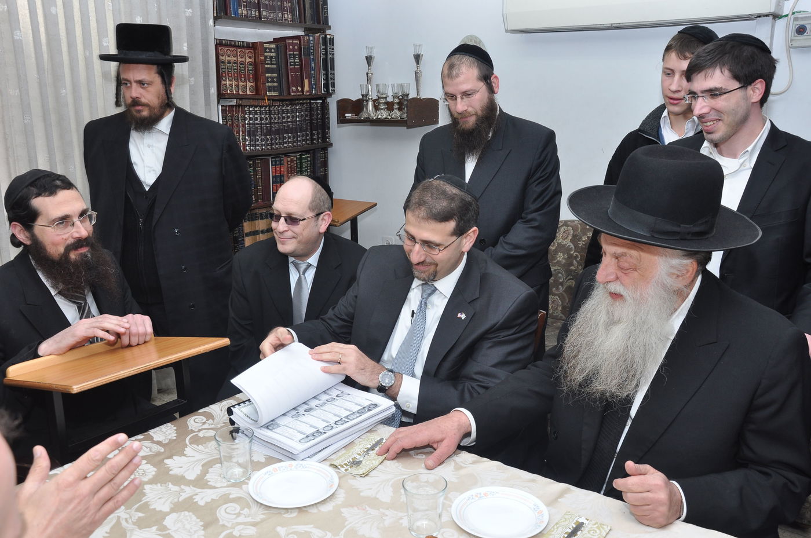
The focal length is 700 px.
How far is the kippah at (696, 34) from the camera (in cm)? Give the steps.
Edge pixels: (677, 32), (718, 37)
Real size ≈ 11.5 cm
Size in the image = √((718 − 677)² + (37 − 32)²) = 41 px
Distance = focal length × real size / size in the image = 700 × 11.5 / 41 = 196.3 cm
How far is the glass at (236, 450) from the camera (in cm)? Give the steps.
Edge pixels: (234, 425), (234, 482)
Real size ≈ 12.1 cm
Size in the image = 482 − 425 = 57 px
Distance = focal length × real size / size in the image = 700 × 12.1 / 57 = 148.6 cm
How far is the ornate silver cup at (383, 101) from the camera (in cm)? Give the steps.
Edge pixels: (382, 83), (382, 119)
Real size ≈ 20.9 cm
Size in the image = 119 − 83 = 36 px
Distance = focal length × real size / size in the image = 700 × 20.9 / 36 = 406.4 cm
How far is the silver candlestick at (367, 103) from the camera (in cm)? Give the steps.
Edge pixels: (366, 83), (366, 119)
Real size ≈ 18.4 cm
Size in the image = 119 − 83 = 36 px
Distance = focal length × real size / size in the image = 700 × 18.4 / 36 = 357.8 cm
